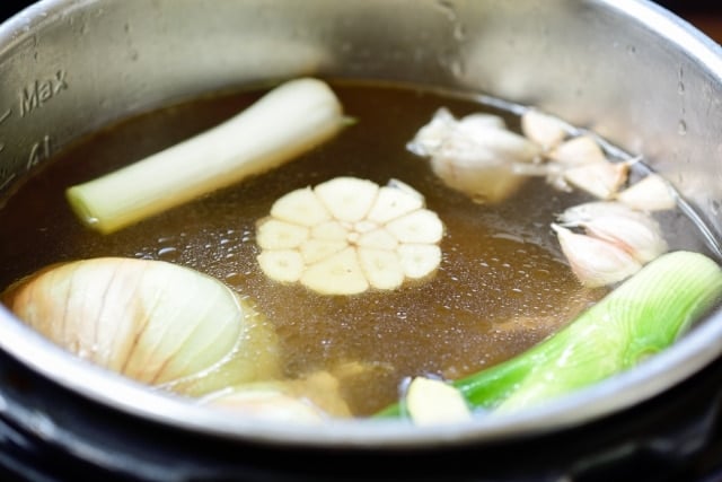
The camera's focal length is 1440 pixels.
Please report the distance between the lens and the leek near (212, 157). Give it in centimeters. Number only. 48.6
